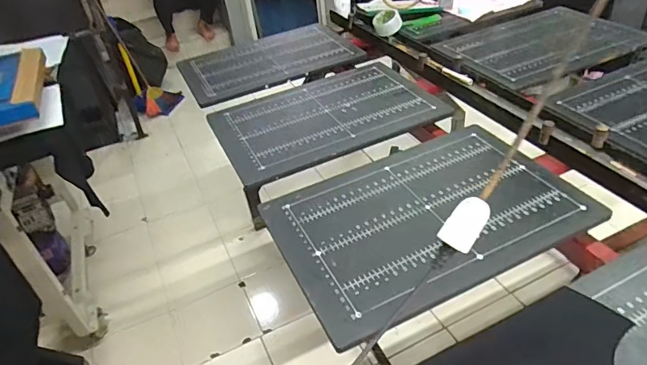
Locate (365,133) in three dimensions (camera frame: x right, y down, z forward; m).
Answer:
(0.115, -0.135, 1.245)

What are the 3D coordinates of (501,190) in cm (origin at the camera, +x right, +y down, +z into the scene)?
(38.1, 1.6, 97.8)

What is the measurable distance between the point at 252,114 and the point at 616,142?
37.25 inches

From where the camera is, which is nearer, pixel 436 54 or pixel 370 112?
pixel 370 112

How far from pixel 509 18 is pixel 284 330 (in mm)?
1531

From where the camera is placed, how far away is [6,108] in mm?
1216

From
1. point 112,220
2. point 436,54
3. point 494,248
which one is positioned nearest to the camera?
point 494,248

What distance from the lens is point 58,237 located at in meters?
2.309

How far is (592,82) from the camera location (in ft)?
4.379

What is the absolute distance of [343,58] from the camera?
1.708 meters

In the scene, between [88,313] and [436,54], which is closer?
[436,54]

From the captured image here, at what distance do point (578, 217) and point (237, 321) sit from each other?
5.281 ft

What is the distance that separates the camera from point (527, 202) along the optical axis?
0.945 metres

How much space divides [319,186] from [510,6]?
4.505 feet

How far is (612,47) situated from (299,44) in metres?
1.111

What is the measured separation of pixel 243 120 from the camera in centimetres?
134.1

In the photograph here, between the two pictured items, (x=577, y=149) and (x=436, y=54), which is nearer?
(x=577, y=149)

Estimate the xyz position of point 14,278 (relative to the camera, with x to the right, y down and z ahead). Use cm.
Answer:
(-75.5, 23.5, 111.7)

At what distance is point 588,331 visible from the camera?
27.87 inches

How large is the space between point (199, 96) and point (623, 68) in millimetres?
1319

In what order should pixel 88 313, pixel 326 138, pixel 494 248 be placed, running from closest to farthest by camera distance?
pixel 494 248
pixel 326 138
pixel 88 313

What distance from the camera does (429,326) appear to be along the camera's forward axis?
69.51 inches

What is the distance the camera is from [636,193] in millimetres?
932
